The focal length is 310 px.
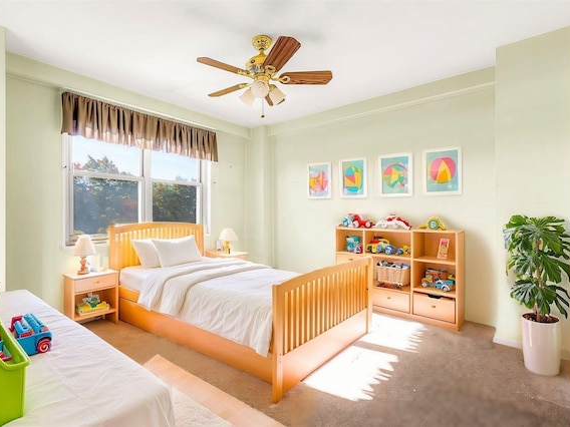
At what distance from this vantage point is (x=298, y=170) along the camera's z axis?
4836mm

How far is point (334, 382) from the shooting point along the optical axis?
220cm

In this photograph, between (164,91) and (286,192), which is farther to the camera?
(286,192)

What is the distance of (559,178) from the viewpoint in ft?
8.05

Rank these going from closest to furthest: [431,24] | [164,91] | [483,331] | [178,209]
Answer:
[431,24] < [483,331] < [164,91] < [178,209]

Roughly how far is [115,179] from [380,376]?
11.6 feet

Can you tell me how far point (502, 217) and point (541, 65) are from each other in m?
1.31

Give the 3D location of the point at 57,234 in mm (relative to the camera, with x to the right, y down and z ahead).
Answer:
(-2365, 215, 3247)

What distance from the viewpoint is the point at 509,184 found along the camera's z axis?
2.68 meters

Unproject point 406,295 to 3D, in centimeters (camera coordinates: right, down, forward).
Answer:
(140, 94, 350)

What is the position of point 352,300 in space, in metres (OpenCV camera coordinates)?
(0.64, 0.82, 2.88)

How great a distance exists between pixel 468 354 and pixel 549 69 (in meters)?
2.49

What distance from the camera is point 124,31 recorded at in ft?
8.24

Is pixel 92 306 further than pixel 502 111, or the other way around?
pixel 92 306

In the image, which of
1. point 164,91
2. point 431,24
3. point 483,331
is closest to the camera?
point 431,24

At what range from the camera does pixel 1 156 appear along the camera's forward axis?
2.52 metres

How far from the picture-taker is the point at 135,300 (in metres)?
3.26

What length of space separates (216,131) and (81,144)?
73.8 inches

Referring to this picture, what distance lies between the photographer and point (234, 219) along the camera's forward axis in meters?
5.13

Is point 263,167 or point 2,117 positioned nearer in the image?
point 2,117

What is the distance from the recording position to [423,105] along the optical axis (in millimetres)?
3619

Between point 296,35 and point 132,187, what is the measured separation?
8.98 feet

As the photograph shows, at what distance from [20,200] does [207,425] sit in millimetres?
2764
